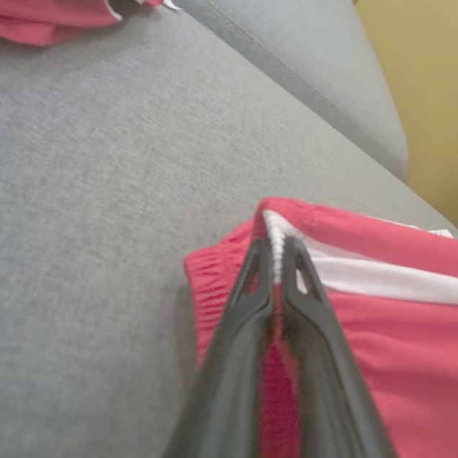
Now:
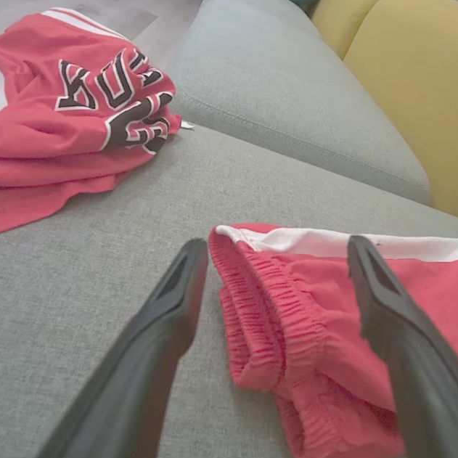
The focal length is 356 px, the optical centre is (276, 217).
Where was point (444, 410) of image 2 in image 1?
on the gripper
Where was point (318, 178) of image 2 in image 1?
[311, 121]
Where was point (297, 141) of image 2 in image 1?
[291, 74]
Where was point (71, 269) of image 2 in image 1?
out of view
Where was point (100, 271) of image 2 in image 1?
out of view
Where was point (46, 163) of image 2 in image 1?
out of view
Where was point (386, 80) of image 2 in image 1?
[393, 42]
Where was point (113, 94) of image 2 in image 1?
out of view
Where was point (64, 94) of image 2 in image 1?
out of view
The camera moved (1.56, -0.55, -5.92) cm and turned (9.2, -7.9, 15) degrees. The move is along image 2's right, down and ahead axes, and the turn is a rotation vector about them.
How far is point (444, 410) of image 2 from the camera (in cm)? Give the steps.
In image 1: it moves with the camera, so can't triangulate
Depth ≈ 5.7 cm
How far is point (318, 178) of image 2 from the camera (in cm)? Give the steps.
In image 1: (311, 121)
Lens distortion: small
With the camera's turn undone = (311, 121) rotated by (-9.2, 7.9, -15) degrees = (341, 167)
Shift in x = 341 - 318 = 23 px
Pixels from centre = 341 - 276 = 65 px
Depth = (focal length · move right - pixels from centre · move ahead) / shift = (356 · 1.56 - 65 · (-5.92)) / 23 = (555.36 - (-384.8)) / 23 = 940.16 / 23 = 40.9 cm
